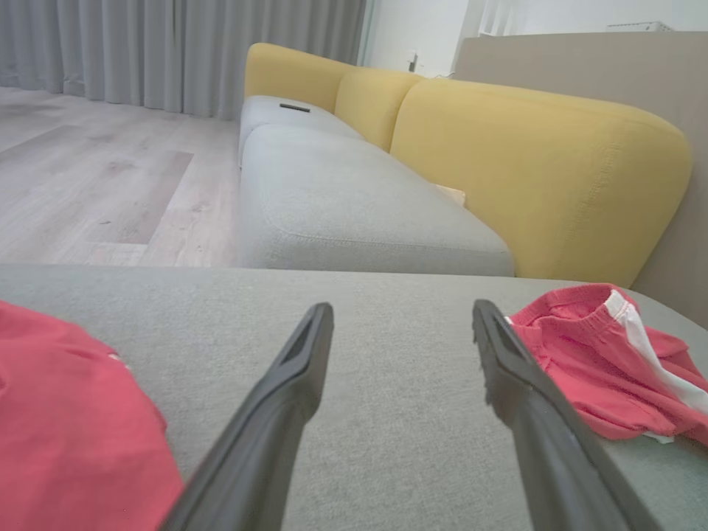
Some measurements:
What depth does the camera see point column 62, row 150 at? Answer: ~6.0 feet.
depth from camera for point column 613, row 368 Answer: ~0.9 feet.
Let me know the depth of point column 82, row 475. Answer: ~0.5 feet.
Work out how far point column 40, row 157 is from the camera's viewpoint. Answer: ~5.6 feet.
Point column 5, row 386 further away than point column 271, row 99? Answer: No.
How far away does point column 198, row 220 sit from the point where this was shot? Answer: ~4.6 feet.
